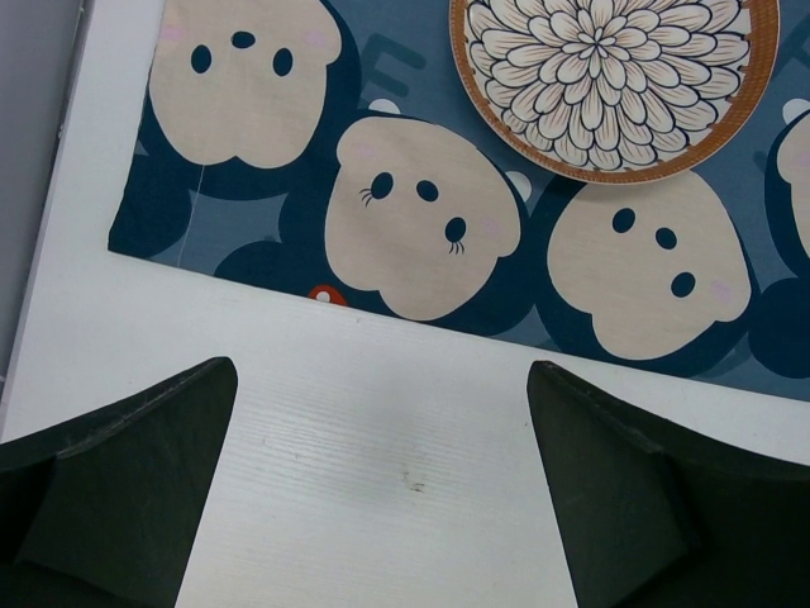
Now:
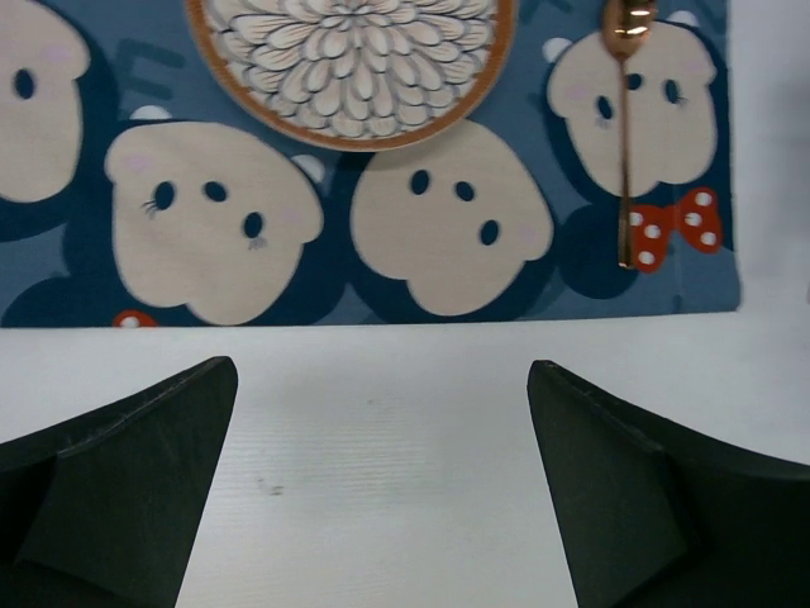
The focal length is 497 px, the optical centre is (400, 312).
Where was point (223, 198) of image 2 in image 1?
[433, 198]
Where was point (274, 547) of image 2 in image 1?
[404, 540]
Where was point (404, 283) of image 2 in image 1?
[588, 316]
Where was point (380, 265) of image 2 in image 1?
[567, 293]
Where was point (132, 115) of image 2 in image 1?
[370, 106]
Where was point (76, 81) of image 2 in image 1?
[326, 67]
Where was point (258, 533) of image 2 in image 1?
[393, 523]
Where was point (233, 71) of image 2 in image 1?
[478, 81]
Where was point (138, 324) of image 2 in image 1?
[329, 300]
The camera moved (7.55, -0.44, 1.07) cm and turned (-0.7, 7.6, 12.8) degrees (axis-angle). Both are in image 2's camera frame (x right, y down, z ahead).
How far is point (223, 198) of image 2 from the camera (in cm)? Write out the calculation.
Match in image 1: (433, 198)
Lens distortion: small
Corrected for the turn = (433, 198) rotated by (0.7, -7.6, -12.8) degrees = (341, 194)
Shift in x = 341 - 223 = 118 px
Pixels from centre = 341 - 400 = -59 px
Depth = (focal length · move right - pixels from centre · move ahead) / shift = (497 · 7.55 - (-59) · 1.07) / 118 = (3752.35 - (-63.13)) / 118 = 3815.48 / 118 = 32.3 cm
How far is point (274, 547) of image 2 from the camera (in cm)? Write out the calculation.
Match in image 1: (404, 540)
Lens distortion: small
Corrected for the turn = (404, 540) rotated by (0.7, -7.6, -12.8) degrees = (388, 534)
Shift in x = 388 - 274 = 114 px
Pixels from centre = 388 - 400 = -12 px
Depth = (focal length · move right - pixels from centre · move ahead) / shift = (497 · 7.55 - (-12) · 1.07) / 114 = (3752.35 - (-12.84)) / 114 = 3765.19 / 114 = 33.0 cm
